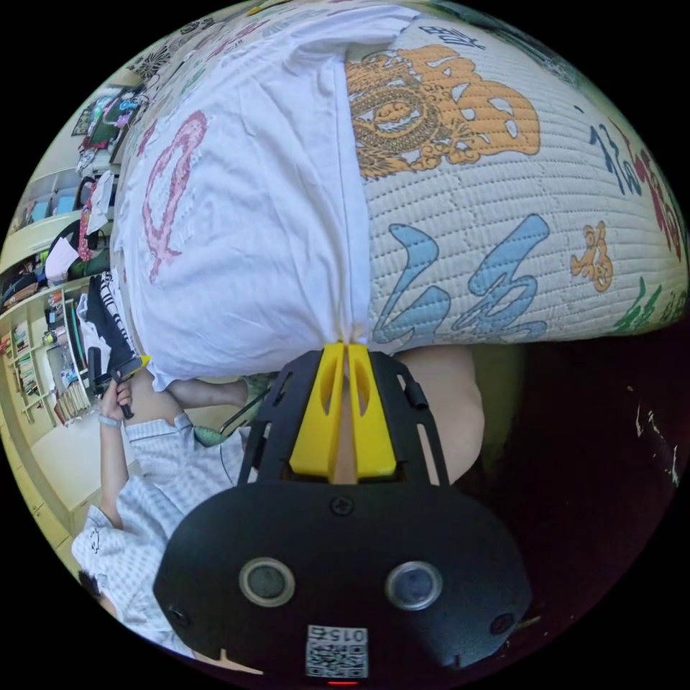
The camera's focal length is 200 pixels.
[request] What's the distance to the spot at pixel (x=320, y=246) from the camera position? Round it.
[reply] 5 inches
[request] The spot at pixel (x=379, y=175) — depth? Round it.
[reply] 4 inches
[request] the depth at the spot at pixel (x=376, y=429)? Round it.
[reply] 3 inches
